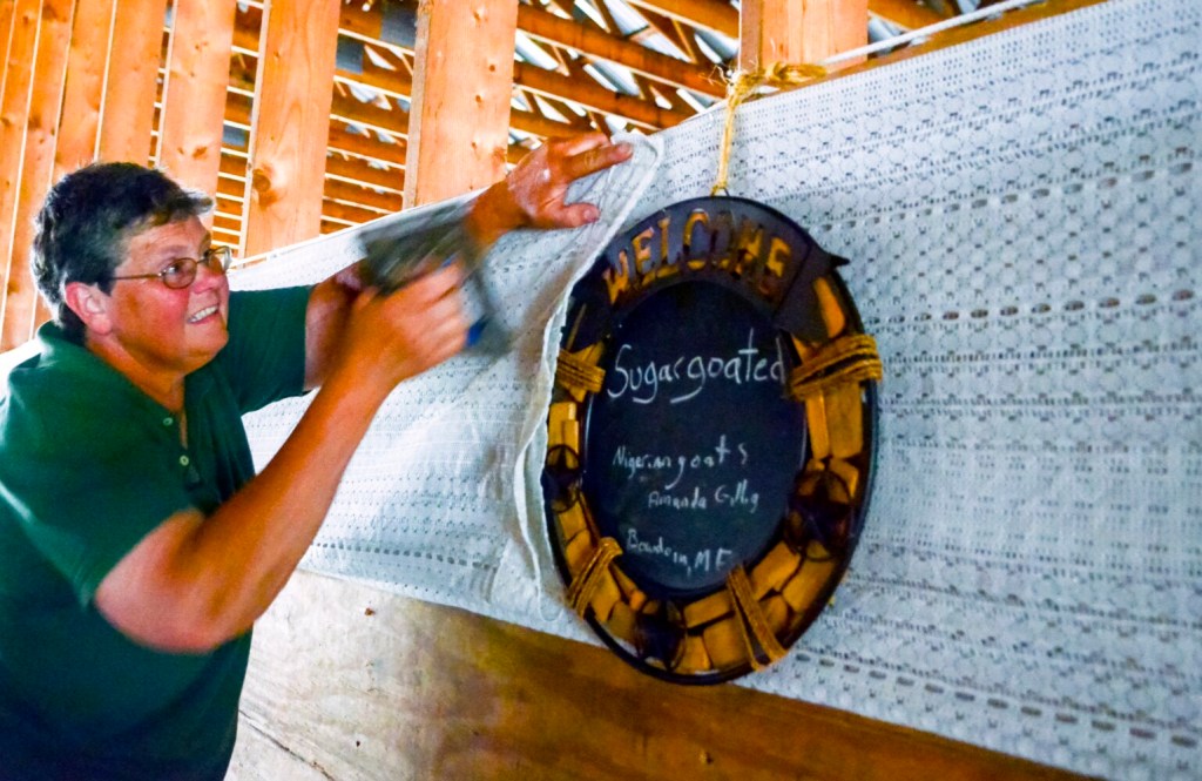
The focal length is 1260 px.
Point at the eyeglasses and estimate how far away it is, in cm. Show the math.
Position in the image: (188, 269)
Endpoints: (113, 281), (231, 256)
Span in the image = sqrt((231 - 113)^2 + (281 - 256)^2) = 121 px
Physical span: about 12.9 cm
Depth = focal length * physical span / span in the image = 1260 * 12.9 / 121 = 134.3 cm
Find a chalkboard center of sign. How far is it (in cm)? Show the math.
Position in the image: (691, 437)
Endpoints: (677, 596), (706, 283)
Span in the image = sqrt((706 - 677)^2 + (596 - 283)^2) = 314 px
Physical span: about 27.0 cm
Depth = focal length * physical span / span in the image = 1260 * 27.0 / 314 = 108.3 cm
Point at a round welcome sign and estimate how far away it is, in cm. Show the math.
Position in the image: (709, 439)
Endpoints: (688, 681), (728, 197)
Span in the image = sqrt((728 - 688)^2 + (681 - 197)^2) = 486 px
Physical span: about 40.9 cm
Depth = focal length * physical span / span in the image = 1260 * 40.9 / 486 = 106.0 cm
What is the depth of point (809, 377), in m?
0.98
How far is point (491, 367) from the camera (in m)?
1.32
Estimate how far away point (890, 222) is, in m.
1.00
